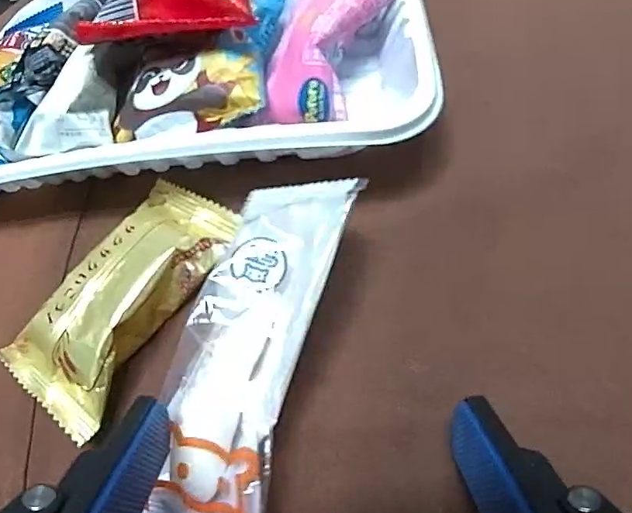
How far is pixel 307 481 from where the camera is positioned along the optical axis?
118 millimetres

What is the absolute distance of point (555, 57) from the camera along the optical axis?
7.50 inches

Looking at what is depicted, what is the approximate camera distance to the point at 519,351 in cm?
12.7

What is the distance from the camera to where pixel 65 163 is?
16.3cm

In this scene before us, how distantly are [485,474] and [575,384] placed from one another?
0.049 meters

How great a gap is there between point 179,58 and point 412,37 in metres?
0.091

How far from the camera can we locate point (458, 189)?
16.0 cm

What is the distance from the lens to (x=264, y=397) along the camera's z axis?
114mm

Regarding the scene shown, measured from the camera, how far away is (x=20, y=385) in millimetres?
146

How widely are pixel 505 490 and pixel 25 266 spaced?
190 mm

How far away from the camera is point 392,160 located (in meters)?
0.171

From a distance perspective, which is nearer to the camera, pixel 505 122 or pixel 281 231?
pixel 281 231

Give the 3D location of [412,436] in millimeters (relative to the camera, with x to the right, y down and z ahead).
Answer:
(26, 48, 120)

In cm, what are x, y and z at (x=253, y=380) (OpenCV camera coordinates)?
(-1.6, 3.1, 11.7)

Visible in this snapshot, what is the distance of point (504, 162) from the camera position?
16.3cm

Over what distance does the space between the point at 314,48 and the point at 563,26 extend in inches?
5.51

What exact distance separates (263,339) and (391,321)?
0.040 m

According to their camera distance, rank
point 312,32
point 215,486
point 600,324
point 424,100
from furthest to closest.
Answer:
1. point 312,32
2. point 424,100
3. point 600,324
4. point 215,486

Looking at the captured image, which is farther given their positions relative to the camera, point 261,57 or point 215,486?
point 261,57

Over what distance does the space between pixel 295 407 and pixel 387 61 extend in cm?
14.0

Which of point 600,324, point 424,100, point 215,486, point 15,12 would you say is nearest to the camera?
point 215,486

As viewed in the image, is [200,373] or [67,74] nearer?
[200,373]

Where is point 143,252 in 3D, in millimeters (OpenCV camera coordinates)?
(-54, -2, 144)
